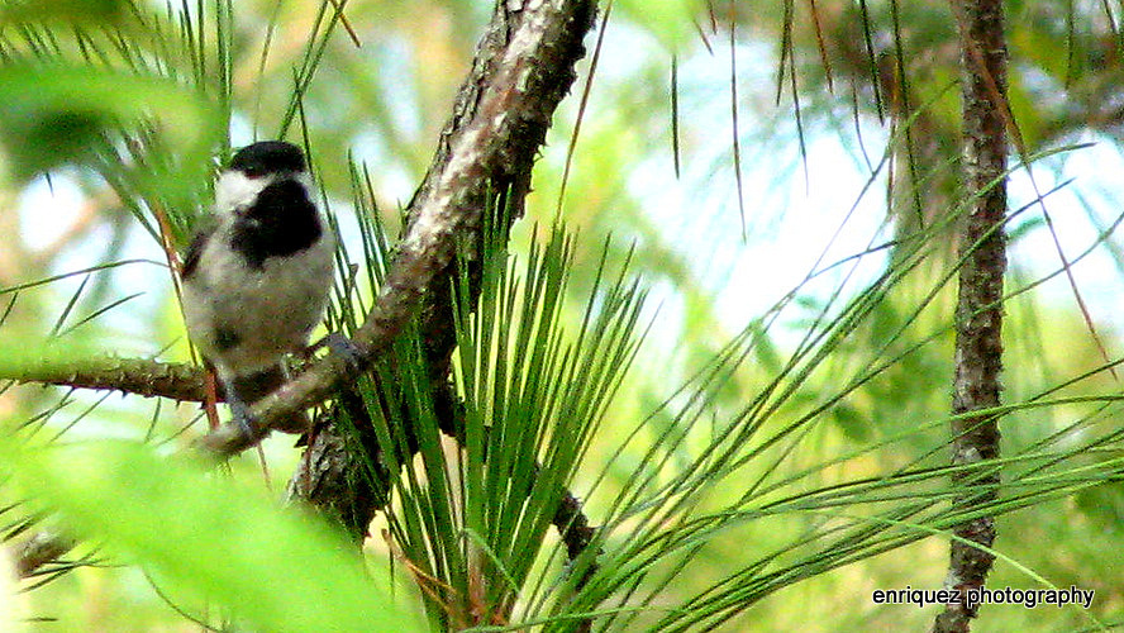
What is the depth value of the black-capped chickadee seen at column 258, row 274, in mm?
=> 802 mm
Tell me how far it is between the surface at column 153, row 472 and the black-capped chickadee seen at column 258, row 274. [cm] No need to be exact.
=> 51 cm
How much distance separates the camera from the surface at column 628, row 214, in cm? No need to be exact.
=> 80 cm
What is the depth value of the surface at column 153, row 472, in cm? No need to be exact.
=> 29 cm
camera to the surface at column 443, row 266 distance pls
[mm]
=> 554 mm
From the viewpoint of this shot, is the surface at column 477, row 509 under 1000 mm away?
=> Yes
